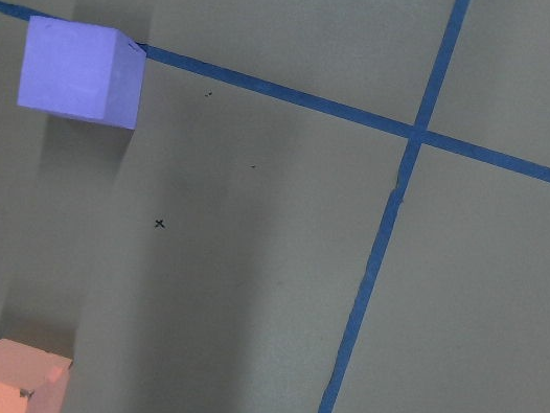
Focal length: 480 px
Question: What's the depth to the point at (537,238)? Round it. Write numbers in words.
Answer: thirty-six centimetres

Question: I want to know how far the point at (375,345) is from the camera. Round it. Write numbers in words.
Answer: thirty-seven centimetres

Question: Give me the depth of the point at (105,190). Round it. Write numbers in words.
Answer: thirty-seven centimetres

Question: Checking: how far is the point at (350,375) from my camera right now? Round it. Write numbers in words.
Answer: thirty-seven centimetres

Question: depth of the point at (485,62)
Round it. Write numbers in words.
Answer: thirty-six centimetres

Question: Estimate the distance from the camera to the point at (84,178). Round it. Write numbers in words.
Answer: thirty-seven centimetres

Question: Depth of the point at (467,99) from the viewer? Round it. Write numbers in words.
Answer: thirty-six centimetres

